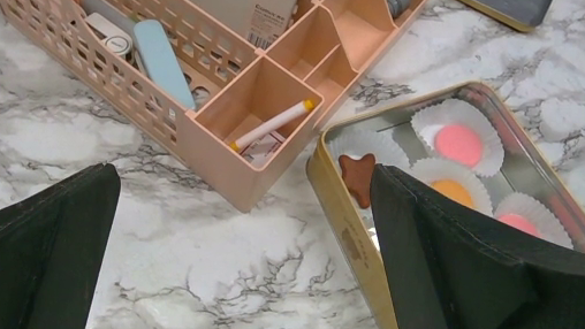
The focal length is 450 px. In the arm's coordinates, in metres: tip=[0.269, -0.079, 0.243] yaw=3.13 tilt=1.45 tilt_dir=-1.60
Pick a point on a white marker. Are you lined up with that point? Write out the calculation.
White marker: at (301, 108)
Where the gripper would land, going straight down: (212, 307)
Offset right in the image ≈ 0.057 m
Offset up in the image ≈ 0.134 m
Image right, in the arm's axes = (cos(yaw), sin(yaw)) = (cos(3.13), sin(3.13)) = (-1.000, 0.012)
Image up, in the arm's axes = (-sin(yaw), cos(yaw)) = (-0.012, -1.000)
Move = offset right × image right + offset up × image up = 0.057 × (-1.000, 0.012) + 0.134 × (-0.012, -1.000) = (-0.059, -0.133) m
Target = tip + move = (0.269, -0.079) + (-0.059, -0.133) = (0.210, -0.212) m
Length of the move = √((-0.059)² + (-0.133)²) = 0.145 m
Lined up (within 0.02 m)? 0.145 ≥ 0.02, so no
